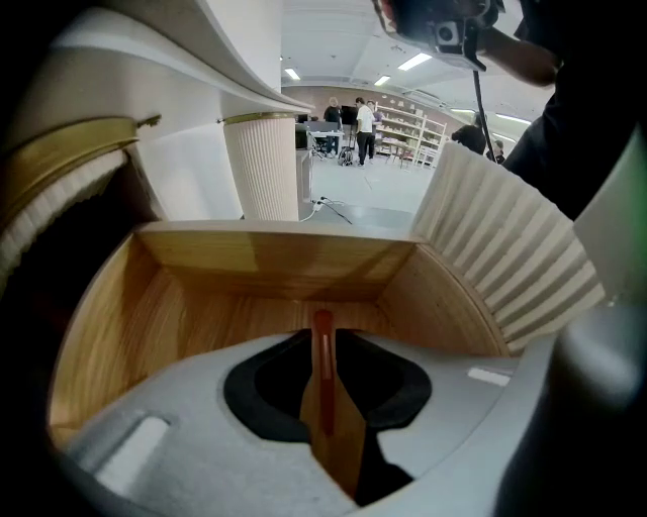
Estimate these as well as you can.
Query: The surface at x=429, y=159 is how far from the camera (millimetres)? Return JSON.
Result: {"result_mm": 3487}
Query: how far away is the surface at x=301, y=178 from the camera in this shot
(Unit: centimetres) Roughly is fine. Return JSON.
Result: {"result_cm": 134}
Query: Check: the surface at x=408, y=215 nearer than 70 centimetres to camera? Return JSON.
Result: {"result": false}
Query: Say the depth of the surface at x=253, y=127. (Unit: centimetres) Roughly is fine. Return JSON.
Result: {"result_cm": 36}
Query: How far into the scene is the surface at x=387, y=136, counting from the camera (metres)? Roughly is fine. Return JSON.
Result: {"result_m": 3.78}
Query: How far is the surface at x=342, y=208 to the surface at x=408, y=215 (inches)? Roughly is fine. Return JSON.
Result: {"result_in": 26}
